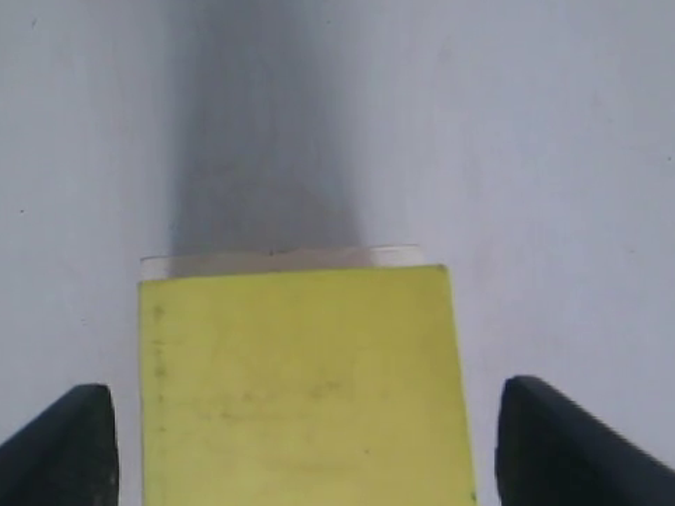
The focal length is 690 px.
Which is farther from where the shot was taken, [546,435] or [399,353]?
[399,353]

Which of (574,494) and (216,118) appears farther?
(216,118)

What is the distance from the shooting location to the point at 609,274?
0.938 ft

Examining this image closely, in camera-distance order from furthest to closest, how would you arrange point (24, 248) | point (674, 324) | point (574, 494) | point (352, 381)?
point (674, 324), point (24, 248), point (352, 381), point (574, 494)

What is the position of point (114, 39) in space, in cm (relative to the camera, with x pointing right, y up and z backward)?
(-9.2, 8.8, -28.0)

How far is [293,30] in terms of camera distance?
0.947 ft

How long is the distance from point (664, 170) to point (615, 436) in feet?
0.755

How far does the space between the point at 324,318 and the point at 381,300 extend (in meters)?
0.011

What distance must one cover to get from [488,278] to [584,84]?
0.094m

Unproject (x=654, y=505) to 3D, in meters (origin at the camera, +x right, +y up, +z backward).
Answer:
(0.035, -0.028, -0.081)

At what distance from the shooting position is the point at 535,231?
28.5 cm

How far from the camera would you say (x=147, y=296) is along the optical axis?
0.125 m

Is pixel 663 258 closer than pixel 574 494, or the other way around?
pixel 574 494

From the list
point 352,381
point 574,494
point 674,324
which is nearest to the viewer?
point 574,494

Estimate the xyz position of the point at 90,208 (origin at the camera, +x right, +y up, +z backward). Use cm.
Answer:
(-9.7, 1.8, -26.6)

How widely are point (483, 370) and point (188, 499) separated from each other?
17.4cm

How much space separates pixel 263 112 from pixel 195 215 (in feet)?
0.167

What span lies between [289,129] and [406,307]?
0.544ft

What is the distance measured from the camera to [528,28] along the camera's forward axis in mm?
300

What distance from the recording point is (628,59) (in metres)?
0.303

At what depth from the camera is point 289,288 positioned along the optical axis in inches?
5.04

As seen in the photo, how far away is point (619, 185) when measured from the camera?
0.960 ft

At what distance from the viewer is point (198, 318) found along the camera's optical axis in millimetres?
125
